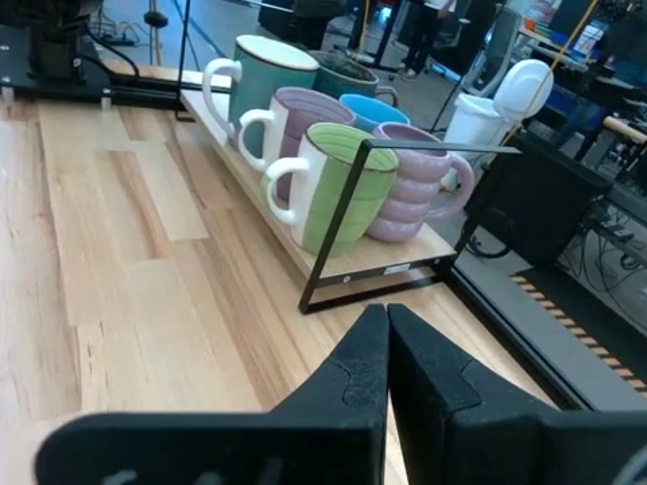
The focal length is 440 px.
which is deeper the spot at (356,191) or the spot at (550,162) The spot at (550,162) is further away.
how far is the spot at (638,267) from the spot at (564,111) in real life
I need it in m. They're about 1.18 meters apart.
Tell me the distance from the viewpoint to the spot at (310,325). I need it in m. The depth is 0.41 meters.
What's the range from the camera to the spot at (638,267)? I need it in m. It's roughly 2.58 meters from the lens.
